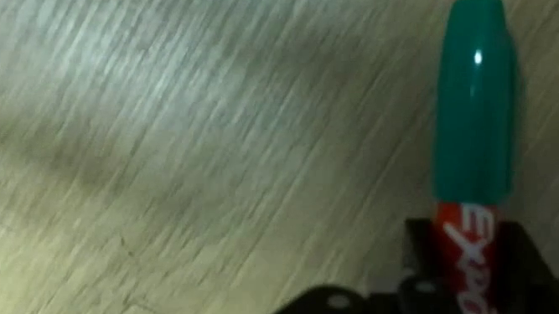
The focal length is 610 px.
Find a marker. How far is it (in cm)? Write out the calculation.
Location: (479, 84)
Edges: (433, 161), (513, 168)
Size in pixels = √((513 − 433)² + (168 − 161)²) = 80 px
Actual size ≈ 2.0 cm
Distance from the camera = focal length × actual size / size in pixels = 610 × 2.0 / 80 = 15.2 cm
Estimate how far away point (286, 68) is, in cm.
18.3
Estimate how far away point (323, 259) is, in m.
0.195
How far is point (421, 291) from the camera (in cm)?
12.5
